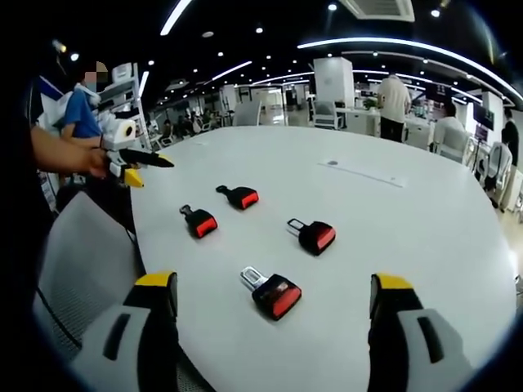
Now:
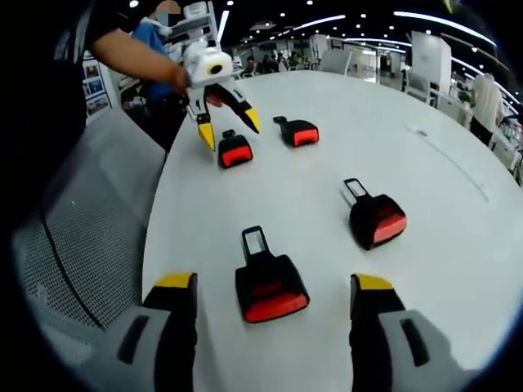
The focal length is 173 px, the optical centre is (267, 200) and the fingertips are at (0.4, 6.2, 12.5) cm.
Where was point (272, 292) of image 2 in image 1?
[280, 291]
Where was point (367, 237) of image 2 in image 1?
[314, 247]
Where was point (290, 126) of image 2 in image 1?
[234, 194]
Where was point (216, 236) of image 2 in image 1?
[220, 284]
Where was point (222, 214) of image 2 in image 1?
[216, 269]
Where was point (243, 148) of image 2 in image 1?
[209, 220]
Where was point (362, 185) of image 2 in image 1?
[300, 221]
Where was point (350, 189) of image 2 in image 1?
[293, 226]
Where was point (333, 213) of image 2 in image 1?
[288, 243]
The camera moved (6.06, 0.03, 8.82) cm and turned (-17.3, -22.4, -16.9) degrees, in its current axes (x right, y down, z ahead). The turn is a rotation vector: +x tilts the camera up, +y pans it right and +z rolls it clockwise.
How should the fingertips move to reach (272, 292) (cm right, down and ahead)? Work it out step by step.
Same point in image 1: (280, 291)
Lens distortion: too large to triangulate
Estimated depth ≈ 10.8 cm
Right of the camera ≈ 0.3 cm
Down from the camera ≈ 6.4 cm
Offset = (right, down, depth) - fingertips = (0.3, 6.4, 10.8) - (0.4, 6.2, 12.5) = (-0.1, 0.2, -1.7) cm
Is that point where the fingertips would close? yes
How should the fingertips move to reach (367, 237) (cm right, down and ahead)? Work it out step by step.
Same point in image 1: (314, 247)
Lens distortion: too large to triangulate
Estimated depth ≈ 13.3 cm
Right of the camera ≈ 8.8 cm
Down from the camera ≈ 3.3 cm
Offset = (right, down, depth) - fingertips = (8.8, 3.3, 13.3) - (0.4, 6.2, 12.5) = (8.4, -2.9, 0.8) cm
Is that point where the fingertips would close? no
